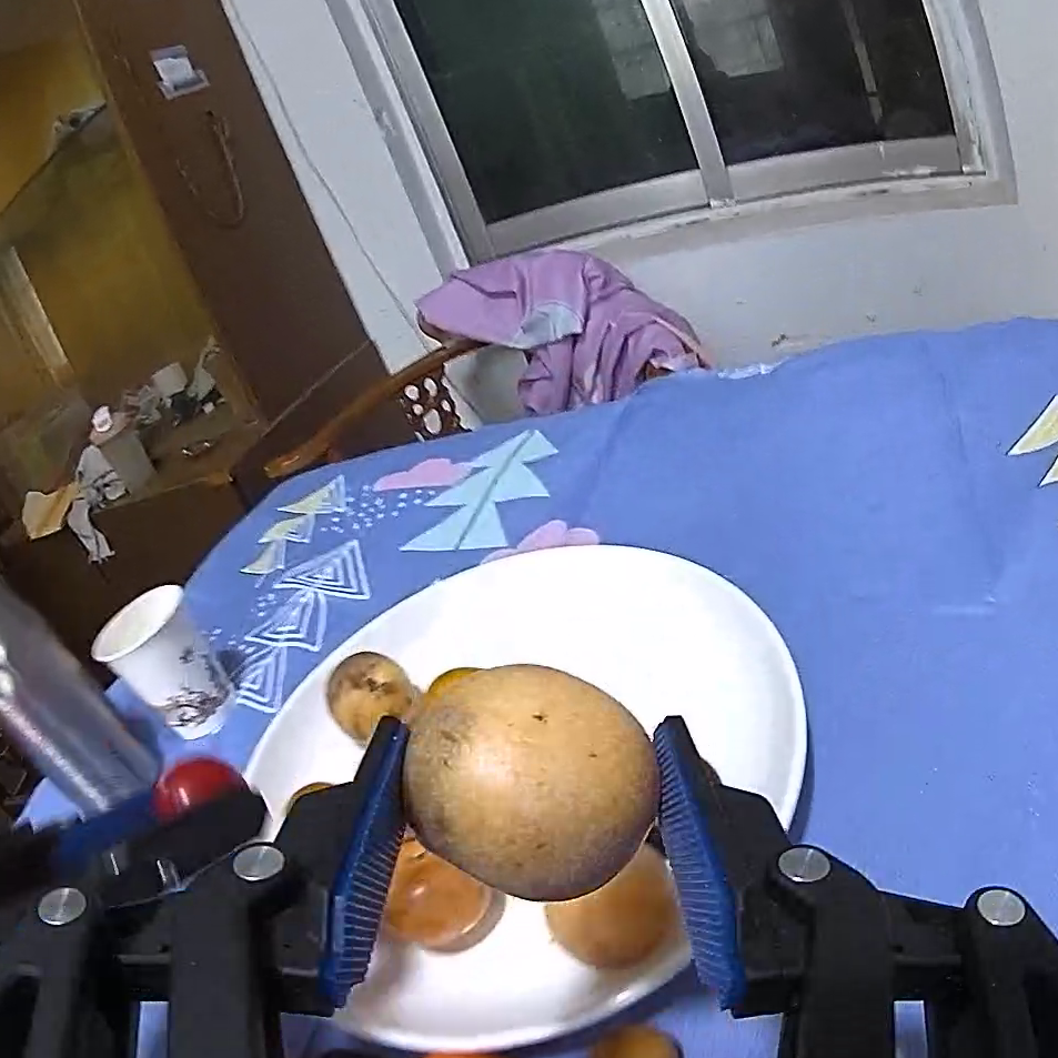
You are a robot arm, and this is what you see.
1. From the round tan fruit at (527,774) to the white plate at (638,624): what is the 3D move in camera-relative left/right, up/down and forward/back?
Right by 5.1 centimetres, then up by 0.3 centimetres, then forward by 22.2 centimetres.
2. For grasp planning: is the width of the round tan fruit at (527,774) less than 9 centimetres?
Yep.
